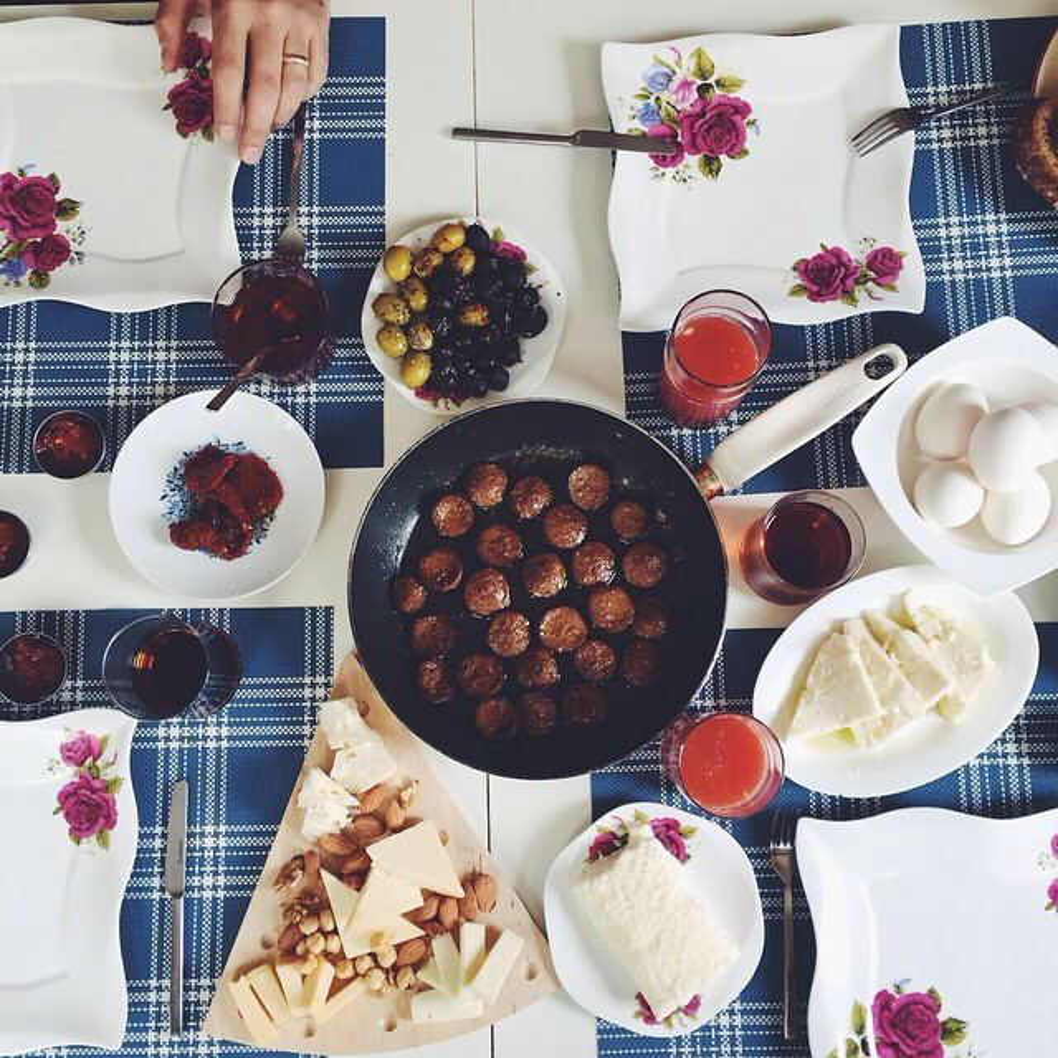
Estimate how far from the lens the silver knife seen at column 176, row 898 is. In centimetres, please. 115.8 centimetres
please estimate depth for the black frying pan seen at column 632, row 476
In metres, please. 1.166 metres
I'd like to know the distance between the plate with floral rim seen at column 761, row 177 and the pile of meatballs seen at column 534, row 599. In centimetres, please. 38.4 centimetres
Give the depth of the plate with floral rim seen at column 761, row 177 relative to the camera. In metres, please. 1.209 metres
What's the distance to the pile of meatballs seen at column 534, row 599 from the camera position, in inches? 46.0 inches
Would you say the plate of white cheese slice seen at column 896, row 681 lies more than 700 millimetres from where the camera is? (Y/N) Y
